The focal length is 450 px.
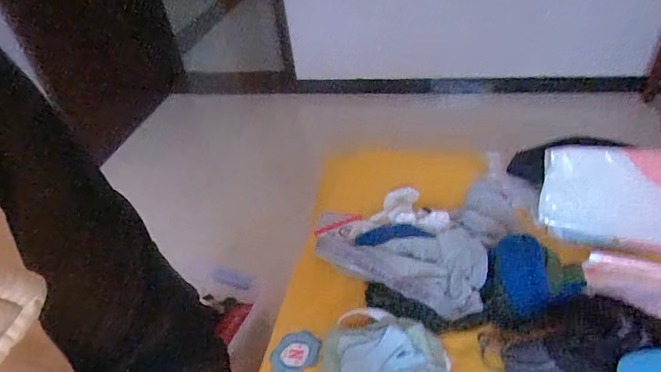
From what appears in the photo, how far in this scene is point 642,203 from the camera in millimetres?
796

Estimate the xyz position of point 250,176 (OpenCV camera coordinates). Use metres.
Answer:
(-0.253, -0.031, 1.430)

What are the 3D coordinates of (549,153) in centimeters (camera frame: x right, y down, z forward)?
(40.9, -6.2, 84.1)

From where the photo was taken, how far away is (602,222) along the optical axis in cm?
80.8

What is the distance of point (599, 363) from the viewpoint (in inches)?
22.71

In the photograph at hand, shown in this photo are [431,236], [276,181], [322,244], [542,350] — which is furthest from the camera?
[276,181]

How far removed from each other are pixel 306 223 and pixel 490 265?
30.04 inches

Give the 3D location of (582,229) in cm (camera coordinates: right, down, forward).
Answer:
(45.6, 7.9, 81.6)

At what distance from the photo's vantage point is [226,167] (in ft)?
4.730

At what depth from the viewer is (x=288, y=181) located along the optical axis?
139.8cm

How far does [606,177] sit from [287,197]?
34.10 inches

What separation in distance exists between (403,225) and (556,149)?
1.079 feet

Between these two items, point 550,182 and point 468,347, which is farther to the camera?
point 550,182

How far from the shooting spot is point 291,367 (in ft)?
2.269

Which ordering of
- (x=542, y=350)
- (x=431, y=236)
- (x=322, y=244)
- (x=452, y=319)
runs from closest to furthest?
(x=542, y=350)
(x=452, y=319)
(x=431, y=236)
(x=322, y=244)

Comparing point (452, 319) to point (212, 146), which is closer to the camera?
point (452, 319)

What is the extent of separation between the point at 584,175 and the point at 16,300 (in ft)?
2.969

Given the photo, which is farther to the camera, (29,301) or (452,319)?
(452,319)

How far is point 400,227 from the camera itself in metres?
0.802

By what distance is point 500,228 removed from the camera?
0.832 meters

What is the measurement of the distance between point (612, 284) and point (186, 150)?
1.177 m

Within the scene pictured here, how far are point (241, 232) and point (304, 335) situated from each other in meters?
0.746

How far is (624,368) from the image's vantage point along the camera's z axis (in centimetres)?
56.4
